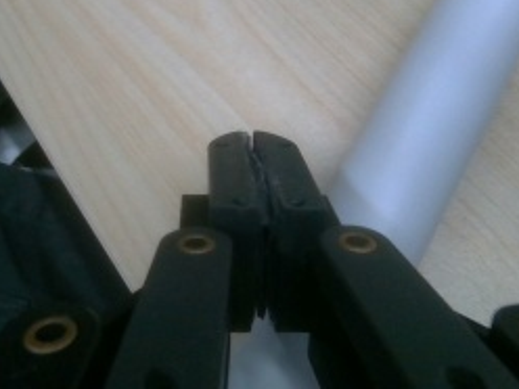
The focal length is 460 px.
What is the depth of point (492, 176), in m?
0.12
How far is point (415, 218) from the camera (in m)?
0.09
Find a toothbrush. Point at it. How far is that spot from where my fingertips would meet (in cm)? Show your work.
Where the fingertips would meet: at (242, 164), depth ≈ 11.2 cm
Toothbrush: at (404, 162), depth ≈ 9.3 cm
Ahead = object depth - fingertip depth = 9.3 - 11.2 = -1.9 cm
Right of the fingertips ≈ 3.2 cm
Down from the fingertips ≈ -0.2 cm
Straight-line distance = √(ahead² + right² + down²) = √((-1.9)² + 3.2² + (-0.2)²) = 3.7 cm
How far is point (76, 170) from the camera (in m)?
0.14
